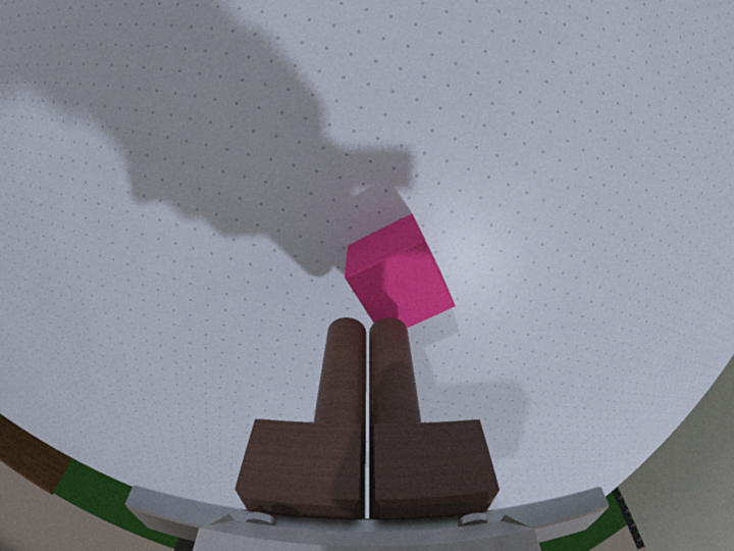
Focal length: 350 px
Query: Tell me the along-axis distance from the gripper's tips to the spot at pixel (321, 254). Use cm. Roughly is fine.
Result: 3 centimetres
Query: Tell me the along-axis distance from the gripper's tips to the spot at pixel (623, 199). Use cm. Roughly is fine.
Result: 3 centimetres
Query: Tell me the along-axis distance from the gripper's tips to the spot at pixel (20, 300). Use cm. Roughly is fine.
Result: 3 centimetres
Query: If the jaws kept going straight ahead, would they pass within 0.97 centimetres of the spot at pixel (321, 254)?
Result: No
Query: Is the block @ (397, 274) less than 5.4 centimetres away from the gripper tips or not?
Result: Yes
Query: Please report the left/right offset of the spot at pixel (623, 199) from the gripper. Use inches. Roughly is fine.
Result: 4 inches right
